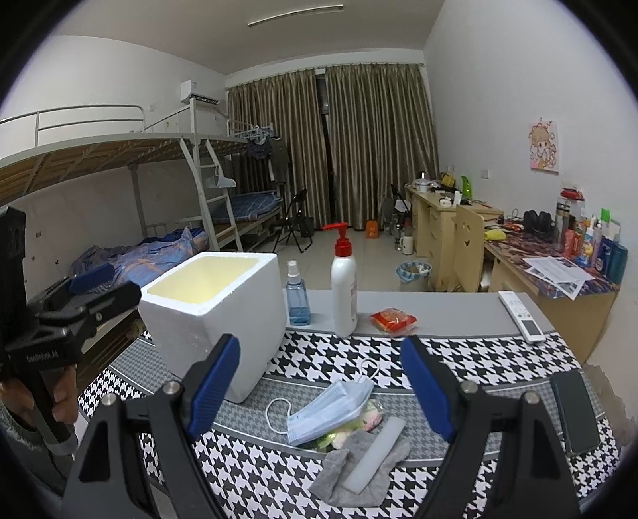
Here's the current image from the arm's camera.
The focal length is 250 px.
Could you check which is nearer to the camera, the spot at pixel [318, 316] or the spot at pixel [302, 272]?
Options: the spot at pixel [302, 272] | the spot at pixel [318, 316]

the spot at pixel [318, 316]

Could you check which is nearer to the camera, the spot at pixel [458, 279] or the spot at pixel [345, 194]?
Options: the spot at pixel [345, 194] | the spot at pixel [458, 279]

the spot at pixel [458, 279]

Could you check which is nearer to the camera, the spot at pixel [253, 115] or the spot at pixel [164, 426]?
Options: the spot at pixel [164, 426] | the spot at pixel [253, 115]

the spot at pixel [164, 426]

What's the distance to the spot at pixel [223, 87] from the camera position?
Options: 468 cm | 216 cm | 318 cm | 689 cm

318 cm

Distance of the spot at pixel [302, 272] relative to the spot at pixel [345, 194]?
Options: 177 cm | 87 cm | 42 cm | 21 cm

177 cm

